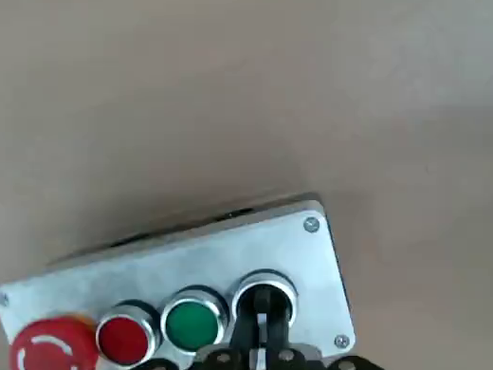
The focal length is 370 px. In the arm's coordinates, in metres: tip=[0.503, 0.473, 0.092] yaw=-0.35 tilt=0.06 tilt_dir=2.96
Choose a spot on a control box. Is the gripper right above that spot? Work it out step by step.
Control box: pixel (187, 278)
Spot straight below the gripper: (281, 263)
Error right in the picture ≈ -0.037 m
Error up in the picture ≈ 0.016 m, ignoring height (the point only appears below the landing spot because of the viewpoint)
Picture right, in the arm's axes = (cos(yaw), sin(yaw)) = (cos(-0.35), sin(-0.35)) = (0.939, -0.343)
Picture up, in the arm's axes = (-sin(yaw), cos(yaw)) = (0.343, 0.939)
Move = error right * picture right + error up * picture up = -0.037 * (0.939, -0.343) + 0.016 * (0.343, 0.939) = (-0.029, 0.028) m
New position = tip + move = (0.503, 0.473) + (-0.029, 0.028) = (0.474, 0.501) m
Length of the move = sqrt((-0.029)^2 + 0.028^2) = 0.040 m
Lined up (within 0.02 m)? 0.040 >= 0.02, so no
